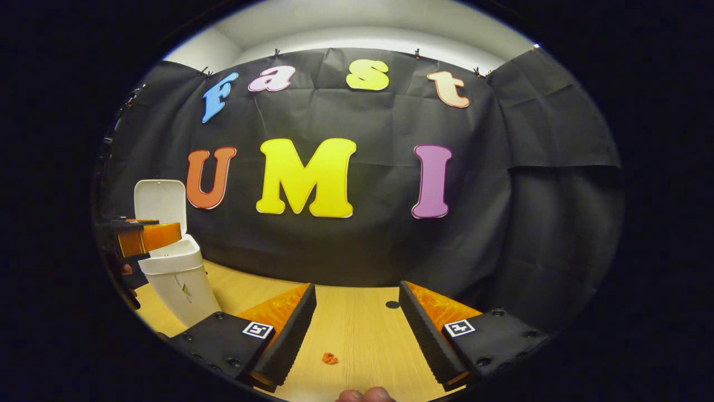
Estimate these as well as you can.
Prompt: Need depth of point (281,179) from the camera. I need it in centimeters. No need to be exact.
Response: About 59cm.

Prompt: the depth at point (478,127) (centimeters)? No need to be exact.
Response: It's roughly 62cm from the lens.

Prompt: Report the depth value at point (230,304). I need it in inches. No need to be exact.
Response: Maybe 16in.

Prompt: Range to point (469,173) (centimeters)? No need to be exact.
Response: I'd estimate 62cm.

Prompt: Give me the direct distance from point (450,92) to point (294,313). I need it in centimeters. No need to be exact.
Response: Just about 104cm.

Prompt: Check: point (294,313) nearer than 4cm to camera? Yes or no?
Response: No

